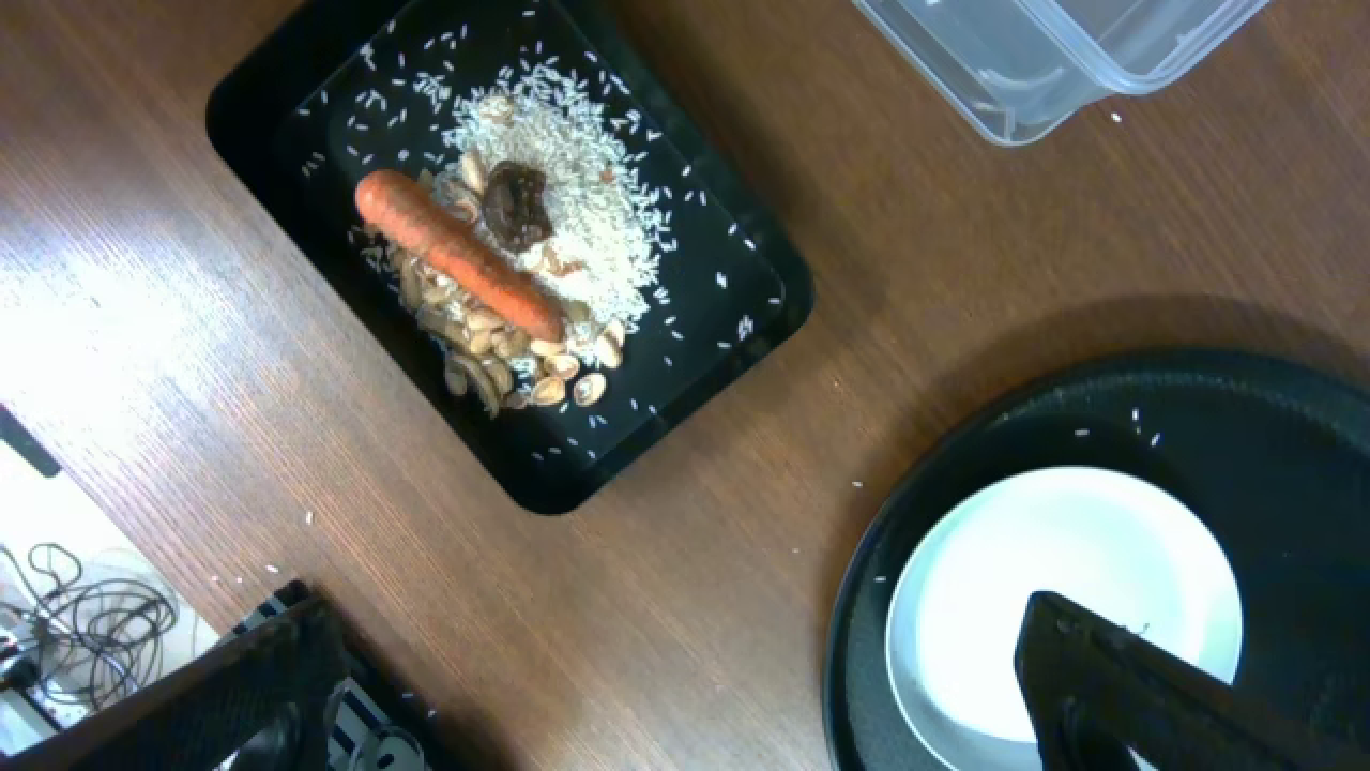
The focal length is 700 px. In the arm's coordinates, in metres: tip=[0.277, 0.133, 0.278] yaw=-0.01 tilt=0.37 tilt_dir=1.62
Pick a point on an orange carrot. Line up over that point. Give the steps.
Orange carrot: at (397, 206)
Where the gripper would land: (698, 408)
Offset right in the picture ~ -0.149 m
Offset up in the picture ~ 0.101 m
Picture right, in the arm's axes = (cos(yaw), sin(yaw)) = (cos(-0.01), sin(-0.01)) = (1.000, -0.010)
Picture up, in the arm's axes = (-sin(yaw), cos(yaw)) = (0.010, 1.000)
Move = offset right * picture right + offset up * picture up = -0.149 * (1.000, -0.010) + 0.101 * (0.010, 1.000) = (-0.148, 0.102) m
New position = tip + move = (0.277, 0.133) + (-0.148, 0.102) = (0.129, 0.235) m
Length of the move = sqrt((-0.148)**2 + 0.102**2) = 0.180 m
Lined up already (within 0.02 m)? 0.180 >= 0.02, so no
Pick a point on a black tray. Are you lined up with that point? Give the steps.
Black tray: at (549, 452)
Where the gripper would land: (698, 408)
Offset right in the picture ~ -0.083 m
Offset up in the picture ~ -0.027 m
Picture right, in the arm's axes = (cos(yaw), sin(yaw)) = (cos(-0.01), sin(-0.01)) = (1.000, -0.010)
Picture up, in the arm's axes = (-sin(yaw), cos(yaw)) = (0.010, 1.000)
Move = offset right * picture right + offset up * picture up = -0.083 * (1.000, -0.010) + (-0.027) * (0.010, 1.000) = (-0.083, -0.026) m
New position = tip + move = (0.277, 0.133) + (-0.083, -0.026) = (0.194, 0.107) m
Length of the move = sqrt((-0.083)**2 + (-0.026)**2) = 0.087 m
Lined up (within 0.02 m)? 0.087 >= 0.02, so no
